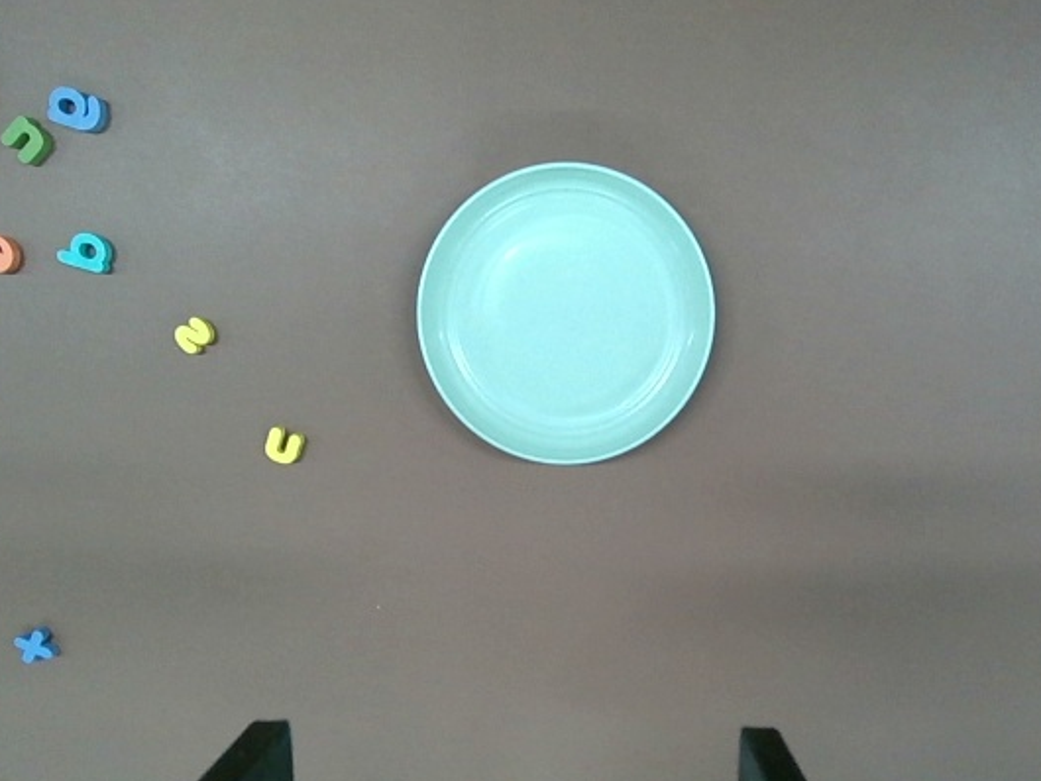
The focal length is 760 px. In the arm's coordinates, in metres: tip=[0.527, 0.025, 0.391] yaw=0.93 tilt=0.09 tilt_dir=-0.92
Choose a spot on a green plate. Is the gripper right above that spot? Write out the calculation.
Green plate: pixel (568, 312)
Going straight down, the gripper lands at: (564, 444)
Offset right in the picture: about 0.004 m
Offset up in the picture: about 0.092 m
Picture right, in the arm's axes = (cos(yaw), sin(yaw)) = (cos(0.93), sin(0.93)) = (0.598, 0.802)
Picture up, in the arm's axes = (-sin(yaw), cos(yaw)) = (-0.802, 0.598)
Move = offset right * picture right + offset up * picture up = 0.004 * (0.598, 0.802) + 0.092 * (-0.802, 0.598) = (-0.071, 0.058) m
Goal = tip + move = (0.527, 0.025) + (-0.071, 0.058) = (0.456, 0.083) m
Length of the move = sqrt((-0.071)^2 + 0.058^2) = 0.092 m
Lined up (within 0.02 m)? 0.092 >= 0.02, so no
